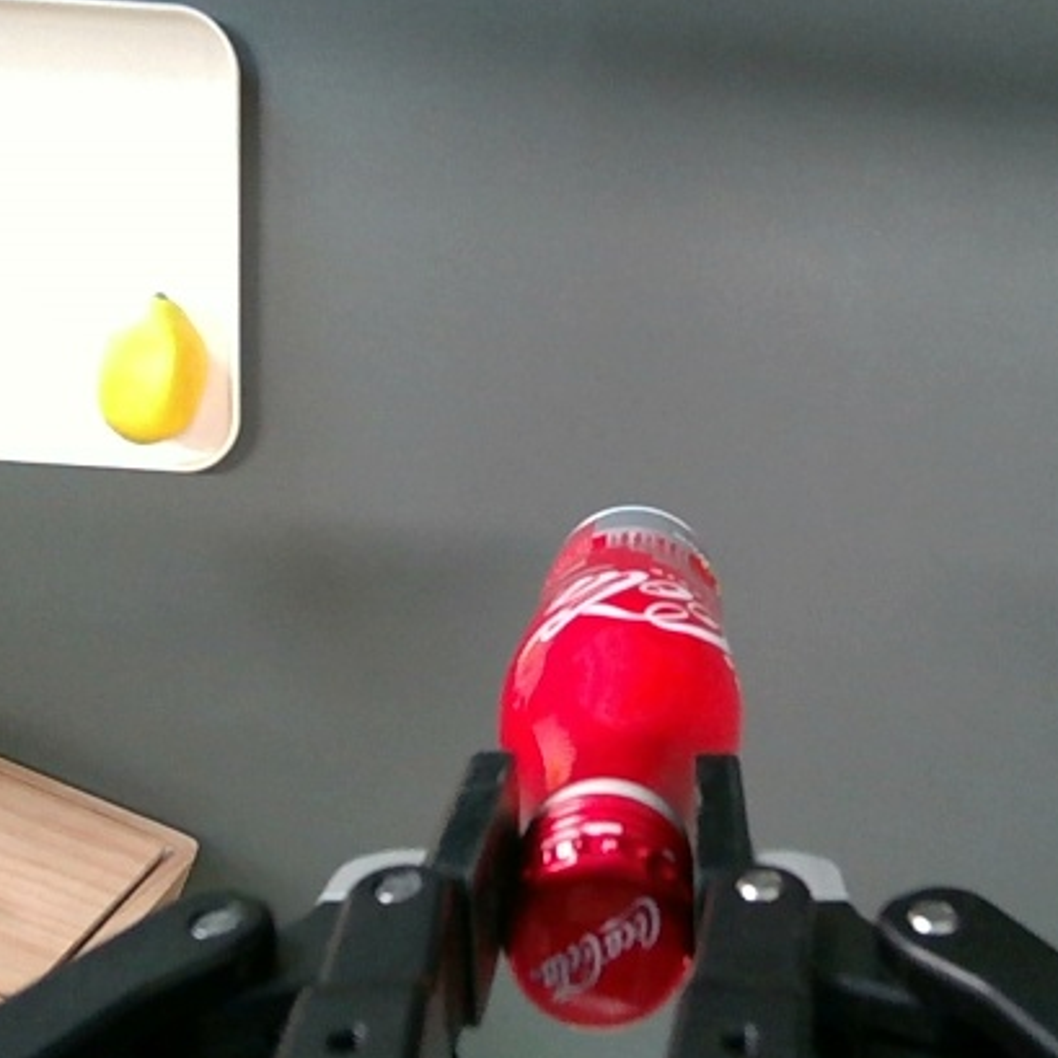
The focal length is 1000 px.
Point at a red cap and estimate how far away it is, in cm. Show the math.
Position in the image: (604, 911)
Opposite edges: (601, 782), (601, 1025)
Size in pixels = 1025 - 782 = 243 px
Real size ≈ 3.2 cm
Depth = focal length × real size / size in pixels = 1000 × 3.2 / 243 = 13.2 cm
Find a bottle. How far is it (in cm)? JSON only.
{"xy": [622, 686], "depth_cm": 17.0}
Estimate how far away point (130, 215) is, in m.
0.58
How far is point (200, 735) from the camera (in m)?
0.64
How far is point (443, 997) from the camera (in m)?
0.11
